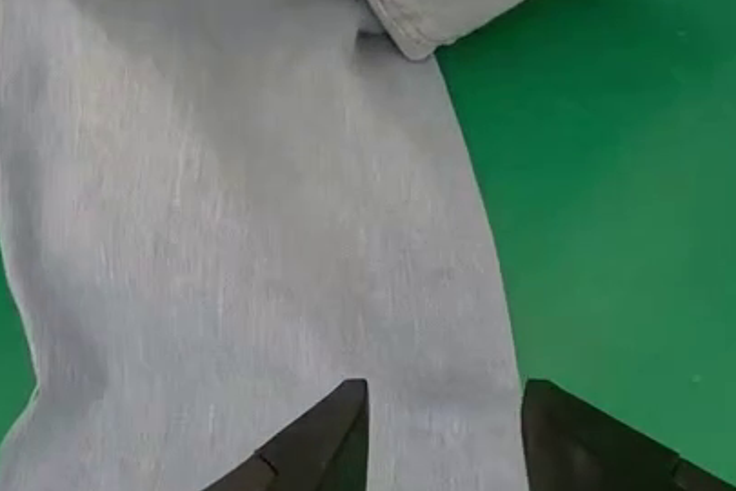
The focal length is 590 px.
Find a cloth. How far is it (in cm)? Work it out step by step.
Position in the image: (226, 160)
Edge pixels: (22, 317), (495, 262)
Apparent span = sqrt((495 - 22)^2 + (317 - 262)^2) = 476 px
Real span: about 20.9 cm
Distance = focal length * real span / apparent span = 590 * 20.9 / 476 = 25.9 cm
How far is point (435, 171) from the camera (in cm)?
28.4
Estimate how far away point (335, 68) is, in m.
0.30
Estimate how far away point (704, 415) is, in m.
0.25
